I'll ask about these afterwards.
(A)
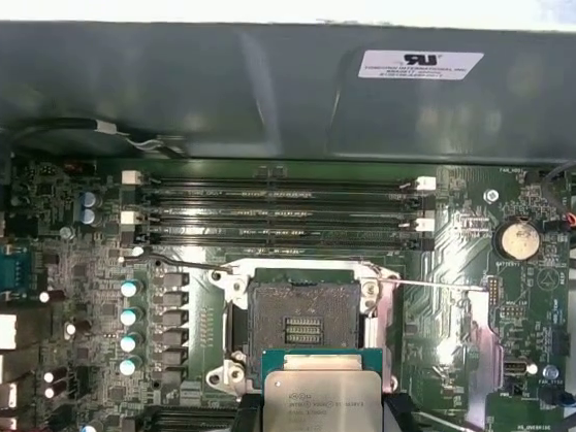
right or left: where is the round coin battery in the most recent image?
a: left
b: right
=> b
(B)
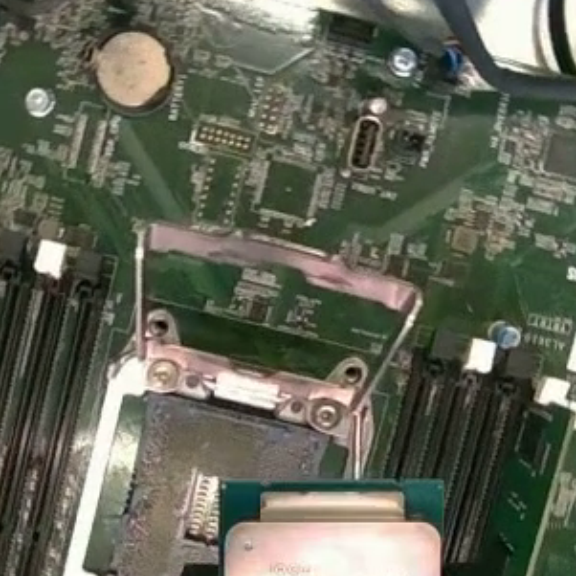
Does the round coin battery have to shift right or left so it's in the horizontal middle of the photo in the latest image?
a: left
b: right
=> b
